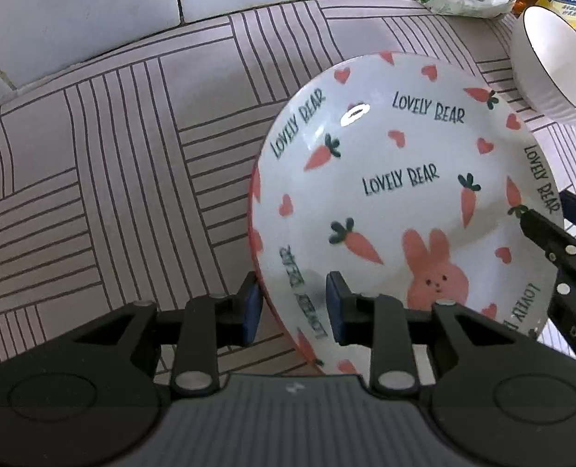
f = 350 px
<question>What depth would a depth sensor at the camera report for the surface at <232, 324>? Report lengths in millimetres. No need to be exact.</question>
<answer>99 mm</answer>
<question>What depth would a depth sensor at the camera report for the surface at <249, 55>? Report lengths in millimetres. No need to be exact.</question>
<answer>224 mm</answer>
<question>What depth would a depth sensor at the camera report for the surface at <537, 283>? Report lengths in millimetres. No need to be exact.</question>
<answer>182 mm</answer>
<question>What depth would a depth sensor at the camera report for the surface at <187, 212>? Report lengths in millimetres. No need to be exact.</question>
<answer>204 mm</answer>
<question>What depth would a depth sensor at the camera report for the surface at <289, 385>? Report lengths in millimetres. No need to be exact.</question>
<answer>63 mm</answer>
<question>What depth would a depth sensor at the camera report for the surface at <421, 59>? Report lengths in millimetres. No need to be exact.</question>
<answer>185 mm</answer>
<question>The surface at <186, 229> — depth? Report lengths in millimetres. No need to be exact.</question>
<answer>203 mm</answer>
